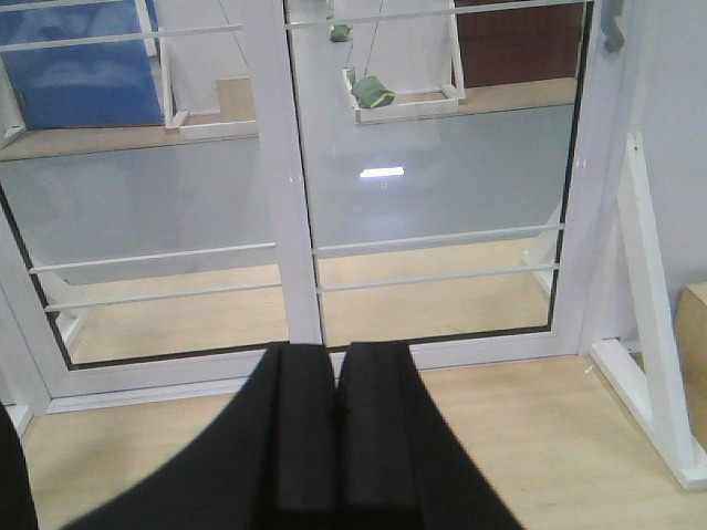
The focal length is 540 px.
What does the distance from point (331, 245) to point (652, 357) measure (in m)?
0.709

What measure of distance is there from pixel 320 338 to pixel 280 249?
24.5 centimetres

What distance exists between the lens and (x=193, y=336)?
1.419m

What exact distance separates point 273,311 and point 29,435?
0.654 meters

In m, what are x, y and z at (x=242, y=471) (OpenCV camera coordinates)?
(-0.015, 0.028, 0.076)

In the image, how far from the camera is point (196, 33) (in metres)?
1.033

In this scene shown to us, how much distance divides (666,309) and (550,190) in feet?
1.123

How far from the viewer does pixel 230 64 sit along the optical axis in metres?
1.062

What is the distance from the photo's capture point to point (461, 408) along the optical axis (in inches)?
50.46

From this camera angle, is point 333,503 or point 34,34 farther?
point 34,34

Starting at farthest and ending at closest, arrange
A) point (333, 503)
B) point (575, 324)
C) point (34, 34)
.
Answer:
point (575, 324) > point (34, 34) > point (333, 503)

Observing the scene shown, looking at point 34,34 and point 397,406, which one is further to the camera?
point 34,34

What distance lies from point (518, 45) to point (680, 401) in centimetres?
75.9

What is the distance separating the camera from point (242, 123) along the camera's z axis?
3.684 ft

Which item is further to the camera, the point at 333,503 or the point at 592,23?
the point at 592,23

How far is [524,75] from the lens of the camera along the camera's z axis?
44.09 inches

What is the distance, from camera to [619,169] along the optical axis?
1.201 meters

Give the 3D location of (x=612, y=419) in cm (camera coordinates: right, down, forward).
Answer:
(55.5, 33.2, 120.8)

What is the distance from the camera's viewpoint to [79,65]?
41.15 inches

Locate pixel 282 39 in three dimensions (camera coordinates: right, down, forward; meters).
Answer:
(-0.133, -0.426, 1.013)

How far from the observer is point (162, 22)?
101.9 cm

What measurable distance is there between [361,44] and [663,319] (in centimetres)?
80.3

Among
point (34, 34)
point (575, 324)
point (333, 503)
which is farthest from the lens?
point (575, 324)
